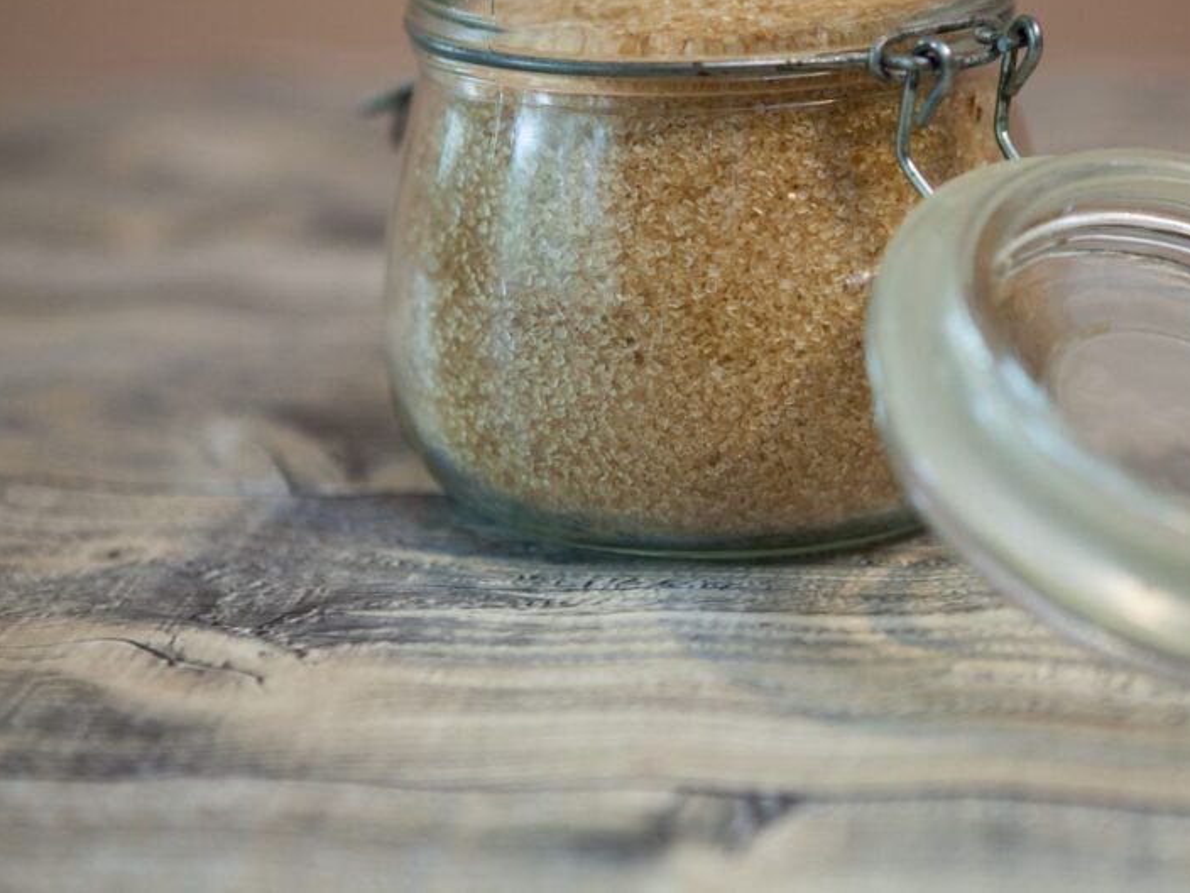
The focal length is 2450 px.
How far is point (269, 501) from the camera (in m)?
0.44
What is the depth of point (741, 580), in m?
0.39
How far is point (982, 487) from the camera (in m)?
0.33
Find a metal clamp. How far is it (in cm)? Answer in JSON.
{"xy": [942, 68], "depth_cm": 37.2}
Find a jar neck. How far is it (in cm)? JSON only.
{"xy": [698, 16], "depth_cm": 37.3}
